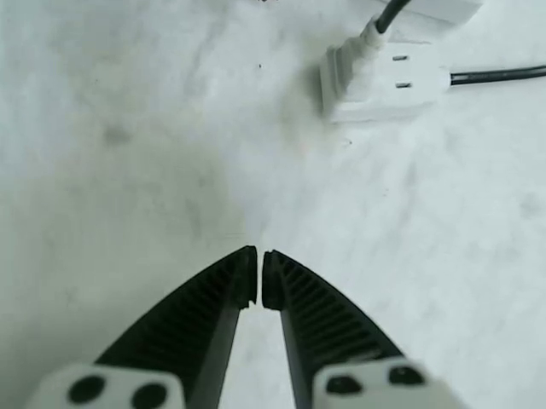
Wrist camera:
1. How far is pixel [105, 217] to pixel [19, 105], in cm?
6.9 cm
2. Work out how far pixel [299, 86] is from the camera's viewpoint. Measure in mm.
180 mm
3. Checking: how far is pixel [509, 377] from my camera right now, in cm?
16.8 cm
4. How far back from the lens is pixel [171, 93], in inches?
7.1 in
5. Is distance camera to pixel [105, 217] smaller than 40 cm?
Yes
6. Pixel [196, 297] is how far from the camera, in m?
0.108 m
